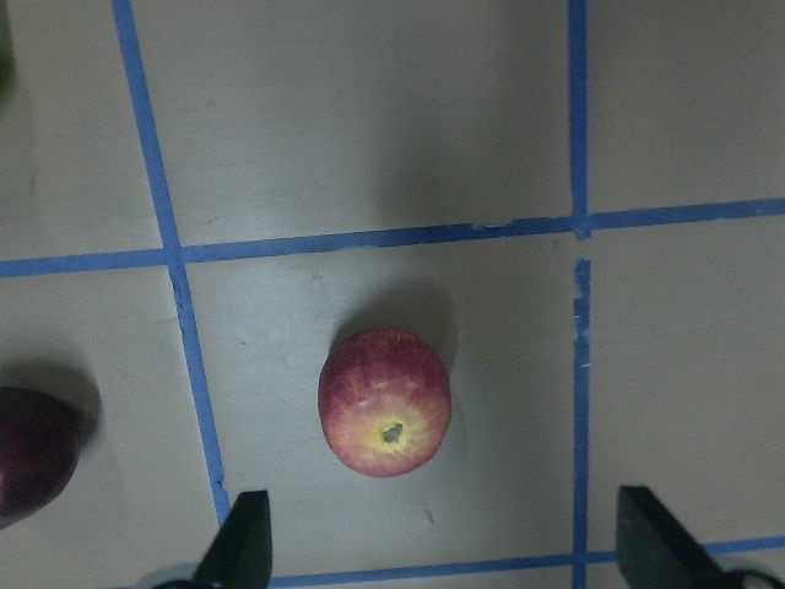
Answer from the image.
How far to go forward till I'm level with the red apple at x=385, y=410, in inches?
5.1 inches.
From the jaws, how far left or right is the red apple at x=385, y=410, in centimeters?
Left: 1.9 centimeters.
